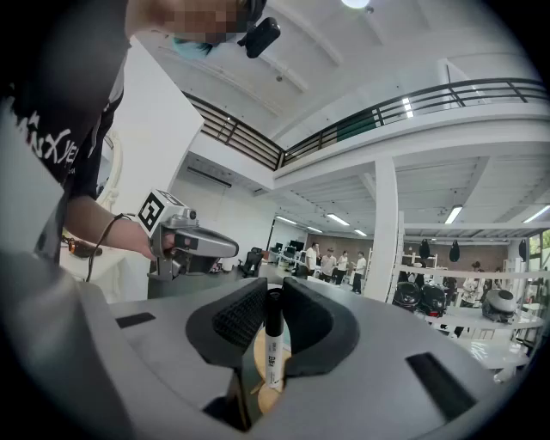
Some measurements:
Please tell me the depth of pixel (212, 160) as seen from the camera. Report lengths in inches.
97.4

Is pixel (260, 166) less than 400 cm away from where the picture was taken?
yes

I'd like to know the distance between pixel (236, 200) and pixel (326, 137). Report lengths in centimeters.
314.5

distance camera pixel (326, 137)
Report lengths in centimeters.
249.4

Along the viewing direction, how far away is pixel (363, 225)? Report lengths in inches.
197.4

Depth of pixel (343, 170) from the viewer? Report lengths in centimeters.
178.0

